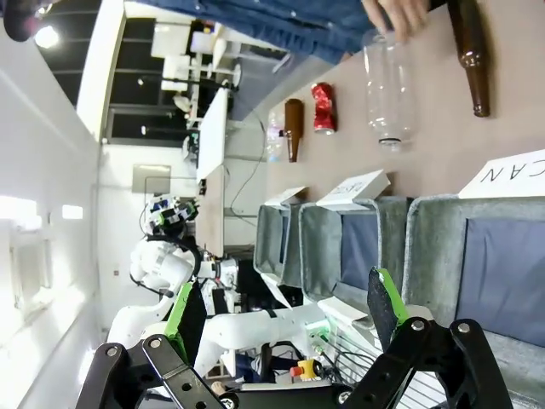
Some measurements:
Input: I'm trying to tell which is farther from the camera, point (419, 296) or point (114, 167).
Output: Point (114, 167)
Input: Is point (177, 70) less than 10 m away from where the picture was taken?
Output: Yes
Input: In this photo, does point (48, 112) lie less than 6 m from the point the shot was taken from?
Output: Yes
Input: In terms of distance to the camera, which is greater: point (274, 223) or point (513, 75)?
Output: Point (274, 223)
Input: At what distance from the camera does point (71, 383) appear?
Output: Approx. 2.77 m
Input: Distance of point (177, 70) relative to point (513, 75)?
Output: Approx. 5.76 m
